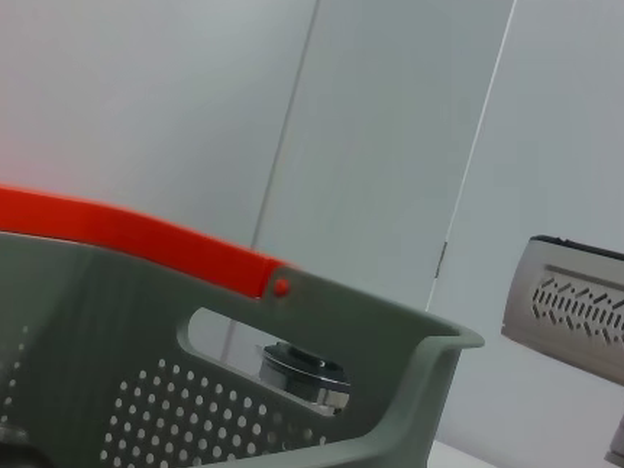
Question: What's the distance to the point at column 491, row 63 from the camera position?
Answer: Somewhere near 98.8 centimetres.

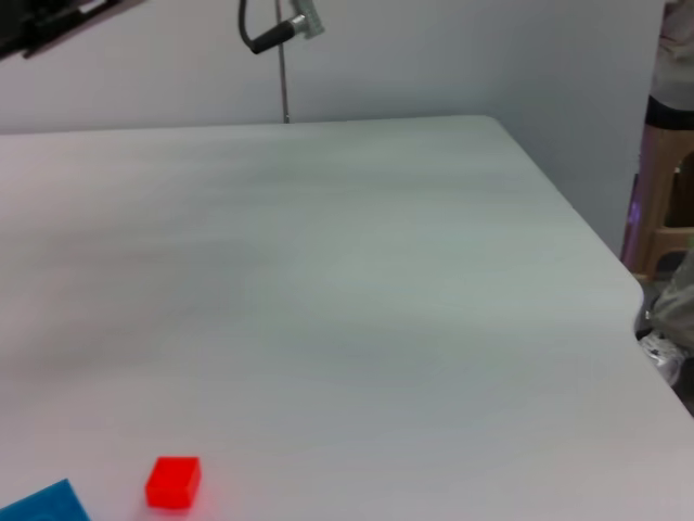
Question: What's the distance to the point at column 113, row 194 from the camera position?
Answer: Somewhere near 53.9 centimetres.

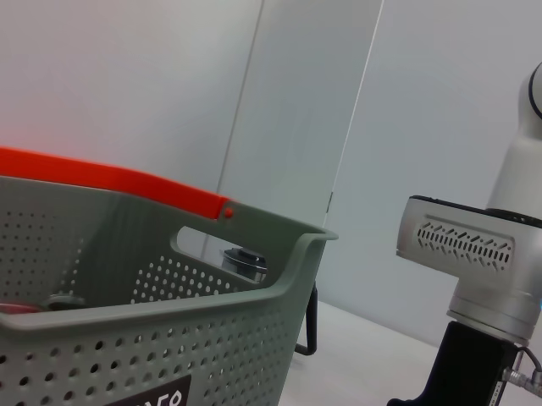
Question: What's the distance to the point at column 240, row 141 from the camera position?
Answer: Somewhere near 70.4 centimetres.

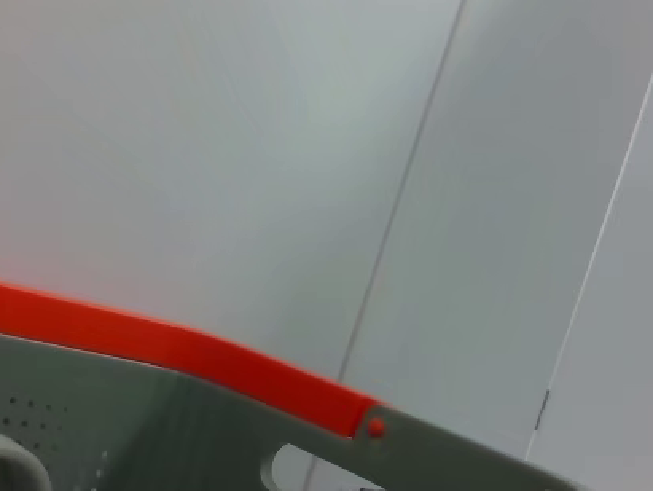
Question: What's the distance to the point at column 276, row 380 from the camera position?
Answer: Somewhere near 50.7 centimetres.

